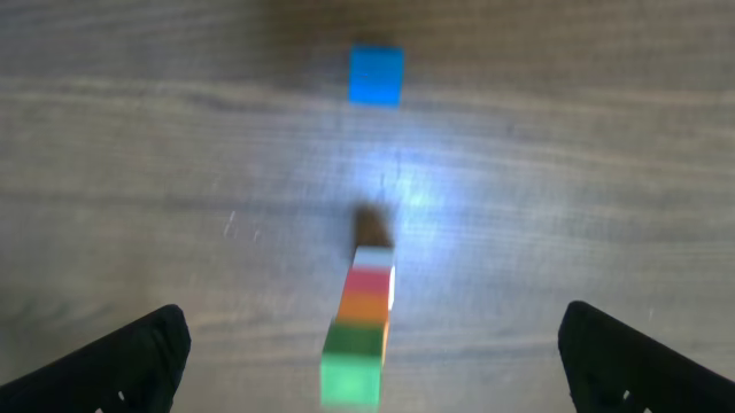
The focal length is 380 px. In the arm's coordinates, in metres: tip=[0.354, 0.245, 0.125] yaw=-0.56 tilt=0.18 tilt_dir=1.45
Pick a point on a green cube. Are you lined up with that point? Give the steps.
Green cube: pixel (353, 344)
Going straight down, the gripper lands at: (387, 185)
Gap right in the picture ≈ -0.009 m
Gap up in the picture ≈ -0.051 m
Picture right, in the arm's axes = (cos(yaw), sin(yaw)) = (cos(-0.56), sin(-0.56)) = (0.847, -0.531)
Picture up, in the arm's axes = (-sin(yaw), cos(yaw)) = (0.531, 0.847)
Move = gap right · picture right + gap up · picture up = -0.009 · (0.847, -0.531) + (-0.051) · (0.531, 0.847) = (-0.035, -0.038) m
Goal = tip + move = (0.354, 0.245) + (-0.035, -0.038) = (0.319, 0.207) m
Length of the move = √((-0.035)² + (-0.038)²) = 0.052 m
Lined up (within 0.02 m)? 0.052 ≥ 0.02, so no
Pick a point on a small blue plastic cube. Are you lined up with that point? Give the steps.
Small blue plastic cube: pixel (376, 62)
Going straight down, the gripper lands at: (387, 185)
Gap right in the picture ≈ -0.007 m
Gap up in the picture ≈ 0.070 m
Picture right, in the arm's axes = (cos(yaw), sin(yaw)) = (cos(-0.56), sin(-0.56)) = (0.847, -0.531)
Picture up, in the arm's axes = (-sin(yaw), cos(yaw)) = (0.531, 0.847)
Move = gap right · picture right + gap up · picture up = -0.007 · (0.847, -0.531) + 0.070 · (0.531, 0.847) = (0.031, 0.063) m
Goal = tip + move = (0.354, 0.245) + (0.031, 0.063) = (0.385, 0.308) m
Length of the move = √(0.031² + 0.063²) = 0.070 m
Lined up (within 0.02 m)? 0.070 ≥ 0.02, so no
